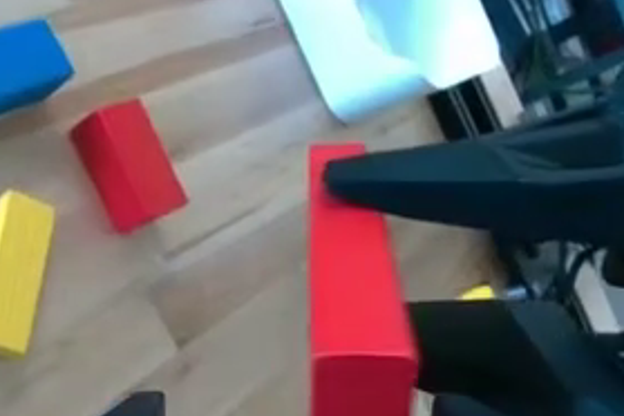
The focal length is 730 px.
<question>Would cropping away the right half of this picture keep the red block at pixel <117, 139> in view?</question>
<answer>yes</answer>
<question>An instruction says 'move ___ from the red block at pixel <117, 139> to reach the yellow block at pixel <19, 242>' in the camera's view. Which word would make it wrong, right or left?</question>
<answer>right</answer>
